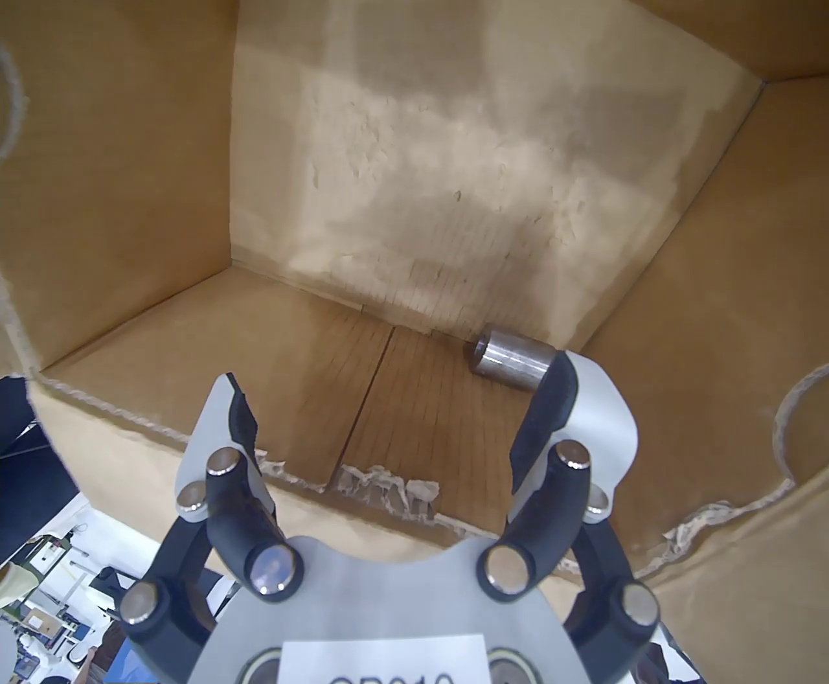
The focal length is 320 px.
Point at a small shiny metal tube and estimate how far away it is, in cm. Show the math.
Location: (511, 361)
Opposite edges: (503, 382), (519, 335)
Size in pixels = √((519 - 503)² + (382 - 335)²) = 50 px
Physical size ≈ 3.7 cm
Depth = focal length × physical size / size in pixels = 320 × 3.7 / 50 = 23.7 cm
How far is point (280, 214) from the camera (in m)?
0.230
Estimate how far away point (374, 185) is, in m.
0.210
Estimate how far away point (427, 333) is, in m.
0.263
